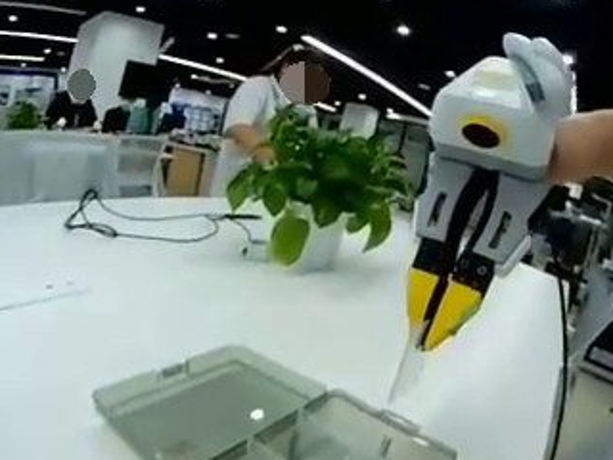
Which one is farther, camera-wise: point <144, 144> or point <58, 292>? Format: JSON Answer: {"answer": "point <144, 144>"}
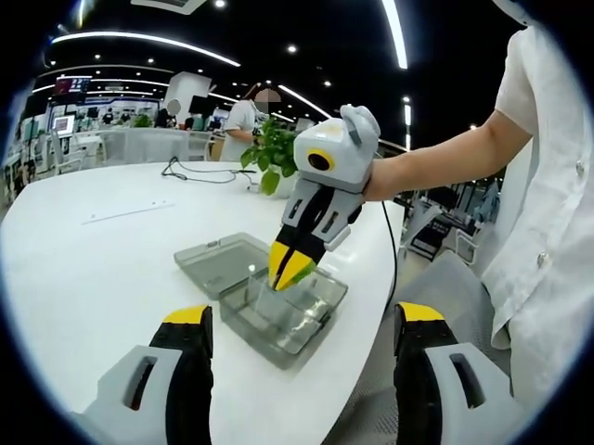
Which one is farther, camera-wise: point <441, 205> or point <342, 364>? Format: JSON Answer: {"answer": "point <441, 205>"}
